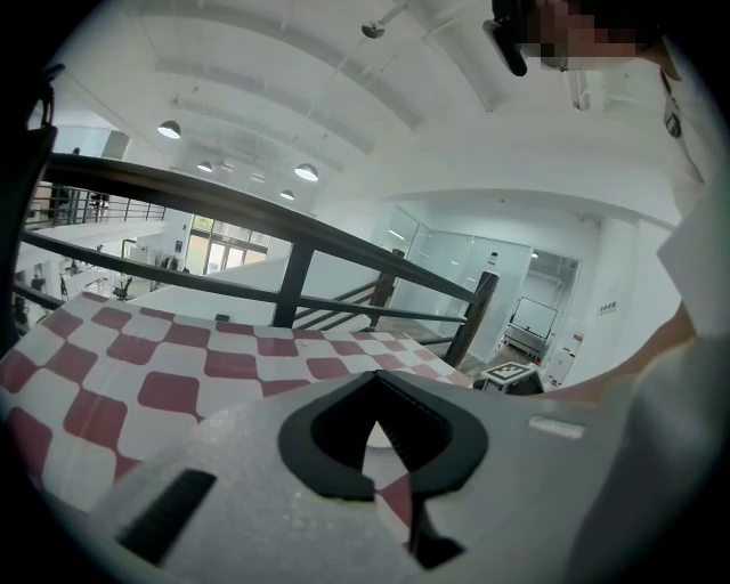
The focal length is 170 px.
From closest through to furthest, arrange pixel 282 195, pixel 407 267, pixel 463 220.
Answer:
pixel 407 267
pixel 463 220
pixel 282 195

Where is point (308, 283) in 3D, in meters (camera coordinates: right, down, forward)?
(-0.762, -0.083, 2.064)

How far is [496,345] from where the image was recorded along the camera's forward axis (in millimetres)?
2978

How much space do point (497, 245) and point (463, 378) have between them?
3956 mm

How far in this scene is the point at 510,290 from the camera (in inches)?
116.16

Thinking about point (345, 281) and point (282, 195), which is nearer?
point (345, 281)

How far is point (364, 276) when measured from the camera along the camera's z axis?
2.610 m

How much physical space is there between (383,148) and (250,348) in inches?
184.98

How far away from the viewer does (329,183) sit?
17.684 ft

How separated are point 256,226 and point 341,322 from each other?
217.8 centimetres

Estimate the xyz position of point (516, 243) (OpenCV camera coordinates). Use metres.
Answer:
(3.084, -0.989, 2.958)

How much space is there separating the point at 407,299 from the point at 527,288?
403.2 cm

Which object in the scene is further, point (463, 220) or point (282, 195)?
point (282, 195)

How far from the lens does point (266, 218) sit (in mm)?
388

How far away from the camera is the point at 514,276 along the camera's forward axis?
291.6 centimetres

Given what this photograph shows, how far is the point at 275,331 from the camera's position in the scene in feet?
1.333

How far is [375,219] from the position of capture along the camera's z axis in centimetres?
354.3

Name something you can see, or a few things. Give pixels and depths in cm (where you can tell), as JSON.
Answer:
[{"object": "checked cloth", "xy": [172, 366]}, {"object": "black metal railing", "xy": [262, 216], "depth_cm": 38.1}]
